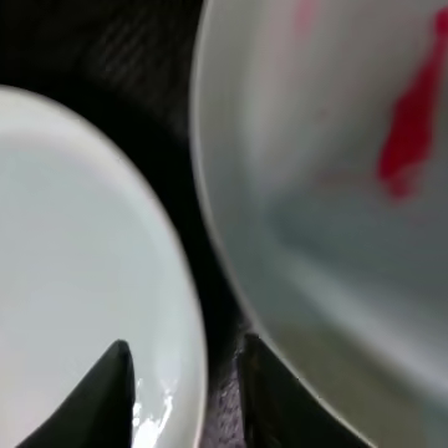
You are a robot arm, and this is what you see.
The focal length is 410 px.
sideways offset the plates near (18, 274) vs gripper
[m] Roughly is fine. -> Left 0.06 meters.
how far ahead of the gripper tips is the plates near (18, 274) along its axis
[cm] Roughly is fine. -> 6 centimeters.
